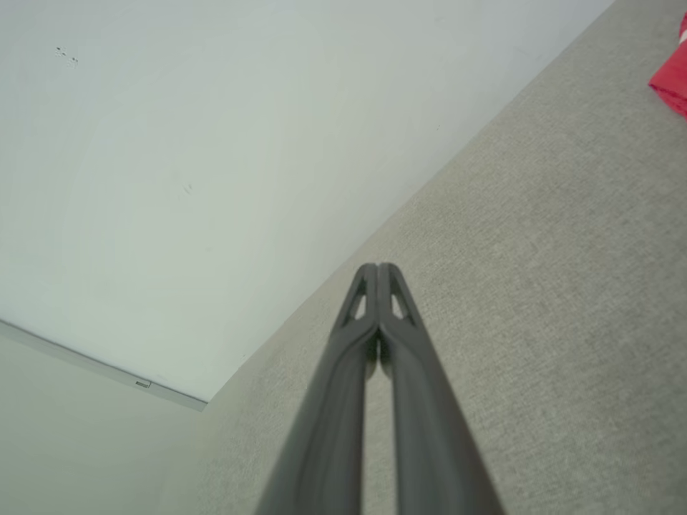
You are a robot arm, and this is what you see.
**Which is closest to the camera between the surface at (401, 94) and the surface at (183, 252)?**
The surface at (401, 94).

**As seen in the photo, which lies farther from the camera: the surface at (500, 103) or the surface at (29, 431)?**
The surface at (29, 431).

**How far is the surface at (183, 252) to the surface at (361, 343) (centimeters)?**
78.0 centimetres.

